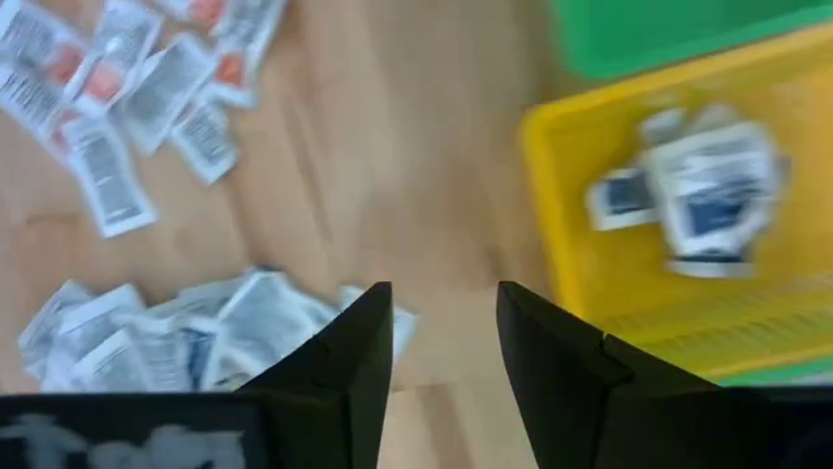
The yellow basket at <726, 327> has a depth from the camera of 19.0 cm.
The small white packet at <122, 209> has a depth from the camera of 23.0 cm.
